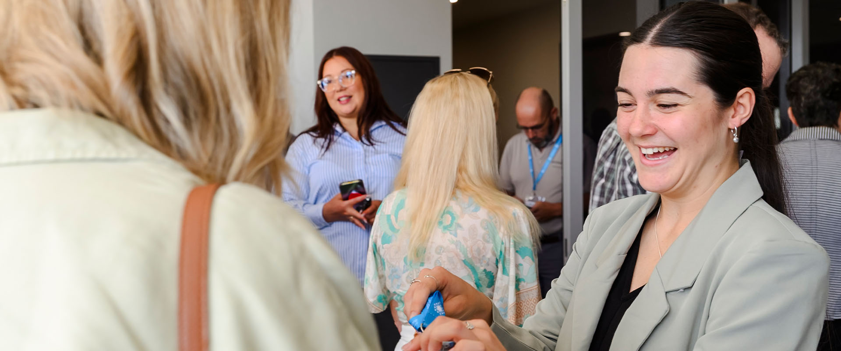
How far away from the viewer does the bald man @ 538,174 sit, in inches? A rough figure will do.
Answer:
135
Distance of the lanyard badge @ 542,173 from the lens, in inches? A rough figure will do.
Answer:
134
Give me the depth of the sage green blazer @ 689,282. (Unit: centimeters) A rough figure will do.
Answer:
158
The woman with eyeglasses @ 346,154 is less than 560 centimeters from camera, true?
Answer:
yes
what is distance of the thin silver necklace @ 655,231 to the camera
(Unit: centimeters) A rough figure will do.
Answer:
176
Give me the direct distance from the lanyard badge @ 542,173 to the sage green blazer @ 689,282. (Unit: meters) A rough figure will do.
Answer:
1.83
